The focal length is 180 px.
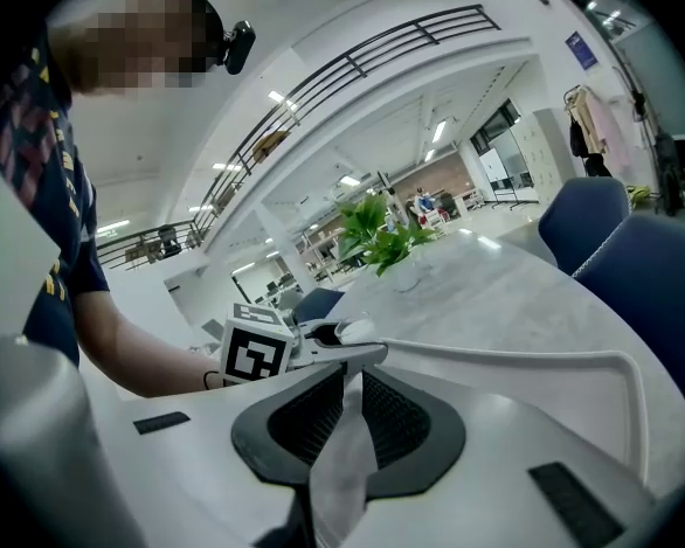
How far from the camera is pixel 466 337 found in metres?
0.236

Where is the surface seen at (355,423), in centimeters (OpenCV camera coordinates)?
(1.6, 19.7, 19.0)

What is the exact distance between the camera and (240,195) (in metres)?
2.868

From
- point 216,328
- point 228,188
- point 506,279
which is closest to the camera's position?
point 506,279

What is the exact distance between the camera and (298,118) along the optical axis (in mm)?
2390

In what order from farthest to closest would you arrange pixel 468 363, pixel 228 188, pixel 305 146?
pixel 228 188
pixel 305 146
pixel 468 363

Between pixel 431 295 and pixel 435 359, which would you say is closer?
pixel 435 359

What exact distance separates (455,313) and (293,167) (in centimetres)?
295.1

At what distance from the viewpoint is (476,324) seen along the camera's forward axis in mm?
246

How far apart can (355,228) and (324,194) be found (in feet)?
8.494

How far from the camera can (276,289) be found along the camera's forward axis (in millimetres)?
6854

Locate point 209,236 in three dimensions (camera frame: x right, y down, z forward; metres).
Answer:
(-3.073, -0.871, 3.548)

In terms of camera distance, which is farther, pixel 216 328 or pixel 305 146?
pixel 305 146

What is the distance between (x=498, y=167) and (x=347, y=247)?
574.5 cm

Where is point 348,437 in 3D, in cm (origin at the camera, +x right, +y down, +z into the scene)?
(0.6, 20.6, 17.4)

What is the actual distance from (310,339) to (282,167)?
3.063 metres

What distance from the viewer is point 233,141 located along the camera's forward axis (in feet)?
14.245

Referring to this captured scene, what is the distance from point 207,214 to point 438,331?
567.7cm

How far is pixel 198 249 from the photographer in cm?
374.5

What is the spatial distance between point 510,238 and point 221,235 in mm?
5667

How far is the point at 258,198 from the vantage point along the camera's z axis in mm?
2878

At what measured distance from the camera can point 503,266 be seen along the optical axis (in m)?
0.326

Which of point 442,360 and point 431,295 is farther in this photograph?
point 431,295
